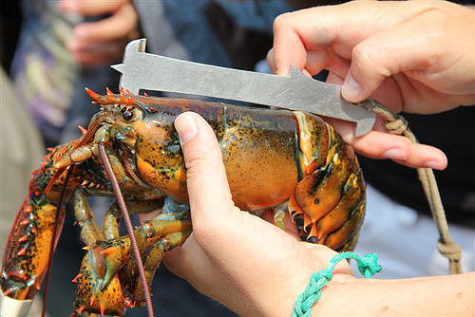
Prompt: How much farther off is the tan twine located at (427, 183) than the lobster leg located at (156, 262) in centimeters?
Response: 8.6

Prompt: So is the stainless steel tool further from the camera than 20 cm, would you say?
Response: yes

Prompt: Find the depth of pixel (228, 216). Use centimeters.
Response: 45.4

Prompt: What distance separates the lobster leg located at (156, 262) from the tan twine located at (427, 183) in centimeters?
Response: 20.7

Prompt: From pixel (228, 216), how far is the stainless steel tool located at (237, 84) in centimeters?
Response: 9.6

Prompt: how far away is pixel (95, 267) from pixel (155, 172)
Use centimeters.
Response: 6.6

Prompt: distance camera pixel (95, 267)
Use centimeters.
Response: 47.8

